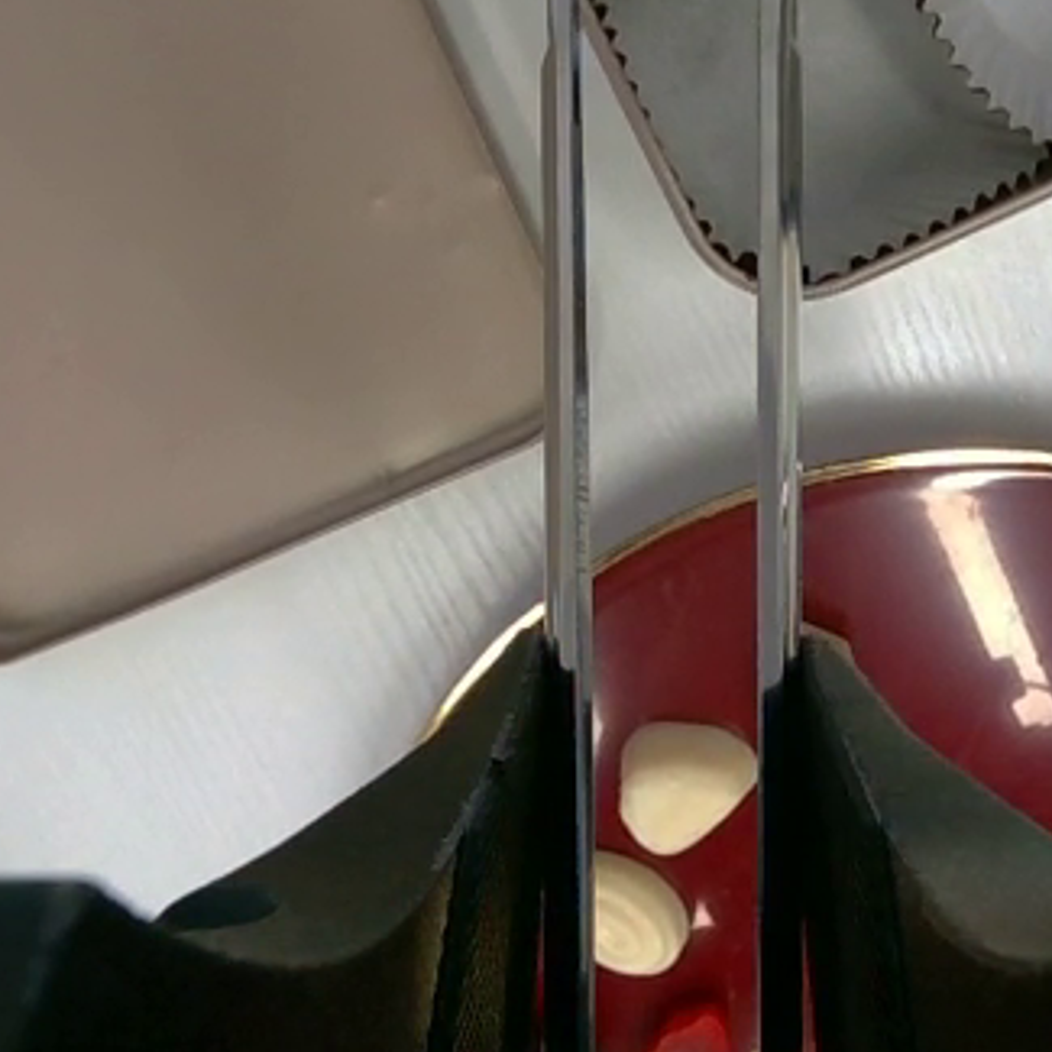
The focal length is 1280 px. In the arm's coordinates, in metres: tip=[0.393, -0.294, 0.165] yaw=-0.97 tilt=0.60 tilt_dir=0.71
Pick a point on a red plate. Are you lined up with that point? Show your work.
Red plate: at (1018, 603)
Spot straight below the gripper: (729, 408)
Gap right in the picture ≈ 0.067 m
Gap up in the picture ≈ -0.044 m
Picture right, in the arm's axes = (cos(yaw), sin(yaw)) = (cos(-0.97), sin(-0.97)) = (0.565, -0.825)
Picture up, in the arm's axes = (-sin(yaw), cos(yaw)) = (0.825, 0.565)
Move = gap right · picture right + gap up · picture up = 0.067 · (0.565, -0.825) + (-0.044) · (0.825, 0.565) = (0.002, -0.080) m
Target = tip + move = (0.393, -0.294) + (0.002, -0.080) = (0.395, -0.374) m
Length of the move = √(0.002² + (-0.080)²) = 0.080 m
Lined up (within 0.02 m)? 0.080 ≥ 0.02, so no
